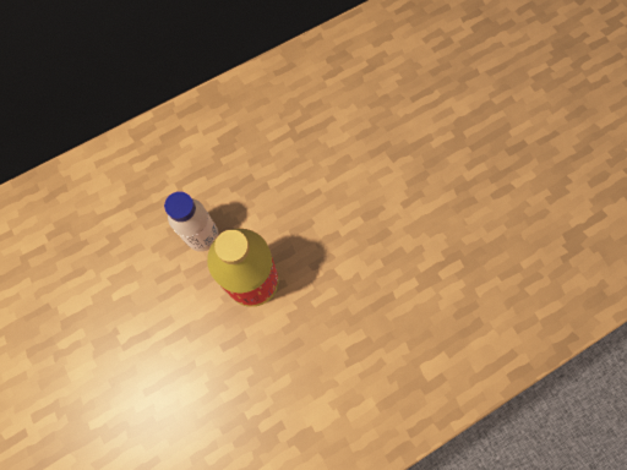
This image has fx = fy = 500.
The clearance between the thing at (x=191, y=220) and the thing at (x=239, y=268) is 3.5 cm.
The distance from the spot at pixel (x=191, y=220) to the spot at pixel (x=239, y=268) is 10.0 cm.
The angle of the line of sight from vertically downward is 16 degrees.
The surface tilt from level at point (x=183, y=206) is 1 degree.
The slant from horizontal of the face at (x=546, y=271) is 0 degrees.
